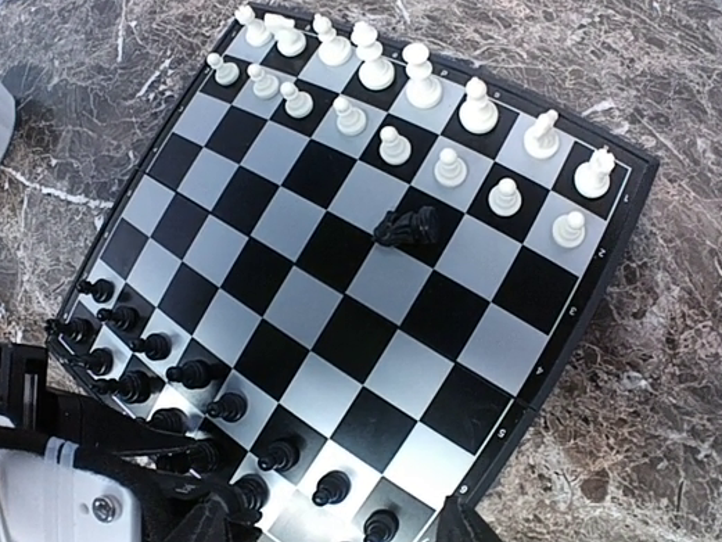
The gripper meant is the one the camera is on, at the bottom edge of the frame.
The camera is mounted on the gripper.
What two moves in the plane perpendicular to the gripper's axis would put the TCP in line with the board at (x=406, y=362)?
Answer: 0.035 m to the right, 0.039 m down
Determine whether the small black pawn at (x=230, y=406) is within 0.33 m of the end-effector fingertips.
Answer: Yep
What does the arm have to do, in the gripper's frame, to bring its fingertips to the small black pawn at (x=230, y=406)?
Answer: 0.052 m to the left, 0.070 m down, 0.123 m forward
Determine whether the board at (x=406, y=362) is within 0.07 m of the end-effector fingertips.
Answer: Nope
